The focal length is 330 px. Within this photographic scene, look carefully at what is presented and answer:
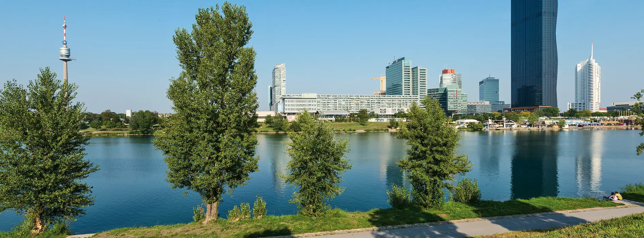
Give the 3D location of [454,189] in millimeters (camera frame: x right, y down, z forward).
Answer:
(11934, 6327, 29969)

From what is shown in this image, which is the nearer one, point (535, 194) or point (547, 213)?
point (547, 213)

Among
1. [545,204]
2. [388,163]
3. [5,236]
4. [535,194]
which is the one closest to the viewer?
[5,236]

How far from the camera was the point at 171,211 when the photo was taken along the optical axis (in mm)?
37188

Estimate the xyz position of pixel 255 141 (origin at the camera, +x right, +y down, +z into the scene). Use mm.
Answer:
(-5319, 1782, 26609)

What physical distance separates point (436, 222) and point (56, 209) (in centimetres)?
2641

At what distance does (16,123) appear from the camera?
2236cm

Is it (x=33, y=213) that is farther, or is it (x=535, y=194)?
(x=535, y=194)

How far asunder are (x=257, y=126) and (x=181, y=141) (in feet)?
18.5

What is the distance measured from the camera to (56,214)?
23.5 meters

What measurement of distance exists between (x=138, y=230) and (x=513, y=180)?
50.7 metres

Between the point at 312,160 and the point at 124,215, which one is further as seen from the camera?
the point at 124,215

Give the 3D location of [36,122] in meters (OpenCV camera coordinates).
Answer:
(-19.44, 0.22, 22.70)

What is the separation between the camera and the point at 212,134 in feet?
83.1

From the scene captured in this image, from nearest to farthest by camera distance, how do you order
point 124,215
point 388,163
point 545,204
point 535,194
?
point 545,204 → point 124,215 → point 535,194 → point 388,163

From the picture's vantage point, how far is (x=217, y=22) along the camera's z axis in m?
26.8

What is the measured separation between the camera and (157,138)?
2623 centimetres

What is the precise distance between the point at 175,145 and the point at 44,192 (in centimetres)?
873

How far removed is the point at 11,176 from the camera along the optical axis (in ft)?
71.6

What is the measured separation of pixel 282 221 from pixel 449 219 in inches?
454

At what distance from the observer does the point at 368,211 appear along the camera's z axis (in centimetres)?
2678

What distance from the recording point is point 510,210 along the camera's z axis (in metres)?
24.7

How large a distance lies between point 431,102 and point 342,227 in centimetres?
1503
